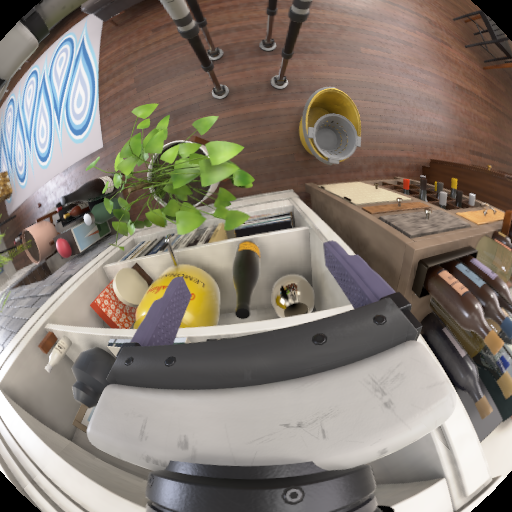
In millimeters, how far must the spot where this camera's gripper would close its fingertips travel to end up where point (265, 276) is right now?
562

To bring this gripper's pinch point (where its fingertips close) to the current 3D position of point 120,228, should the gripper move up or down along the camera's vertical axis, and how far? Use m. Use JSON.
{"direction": "up", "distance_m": 0.088}

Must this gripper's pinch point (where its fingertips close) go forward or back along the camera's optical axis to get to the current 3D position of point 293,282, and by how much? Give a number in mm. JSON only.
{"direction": "forward", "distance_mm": 466}

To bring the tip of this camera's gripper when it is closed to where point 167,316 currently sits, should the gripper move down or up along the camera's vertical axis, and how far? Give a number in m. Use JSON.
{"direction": "down", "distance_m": 0.027}

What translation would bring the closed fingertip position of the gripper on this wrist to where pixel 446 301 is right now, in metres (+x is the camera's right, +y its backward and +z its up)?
(0.325, -0.074, -0.066)

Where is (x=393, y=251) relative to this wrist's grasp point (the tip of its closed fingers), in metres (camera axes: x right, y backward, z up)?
(0.297, -0.210, 0.021)

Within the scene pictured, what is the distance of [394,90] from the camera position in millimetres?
780

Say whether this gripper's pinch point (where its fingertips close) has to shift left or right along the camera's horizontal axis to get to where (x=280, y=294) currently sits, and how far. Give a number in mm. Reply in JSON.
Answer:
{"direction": "right", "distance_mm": 77}

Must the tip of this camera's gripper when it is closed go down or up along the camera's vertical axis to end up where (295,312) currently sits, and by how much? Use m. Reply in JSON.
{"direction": "down", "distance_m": 0.190}

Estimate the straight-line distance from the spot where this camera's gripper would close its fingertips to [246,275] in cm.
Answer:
32.9

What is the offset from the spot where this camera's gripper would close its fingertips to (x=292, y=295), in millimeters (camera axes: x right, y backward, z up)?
(111, -435, -106)

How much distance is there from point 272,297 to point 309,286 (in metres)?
0.126

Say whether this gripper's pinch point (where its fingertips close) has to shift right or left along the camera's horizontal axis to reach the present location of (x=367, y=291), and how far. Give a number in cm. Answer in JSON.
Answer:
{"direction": "right", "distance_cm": 5.5}

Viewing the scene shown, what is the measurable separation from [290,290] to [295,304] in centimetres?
14.9

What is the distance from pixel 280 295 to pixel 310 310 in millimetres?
111

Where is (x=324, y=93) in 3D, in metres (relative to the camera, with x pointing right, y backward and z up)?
(0.320, -0.687, 0.759)

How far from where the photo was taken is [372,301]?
0.078 metres

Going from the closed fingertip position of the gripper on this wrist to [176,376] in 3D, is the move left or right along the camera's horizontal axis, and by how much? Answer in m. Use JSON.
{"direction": "left", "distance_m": 0.023}

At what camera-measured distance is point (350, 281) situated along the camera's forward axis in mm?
102

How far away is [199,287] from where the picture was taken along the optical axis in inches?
22.04
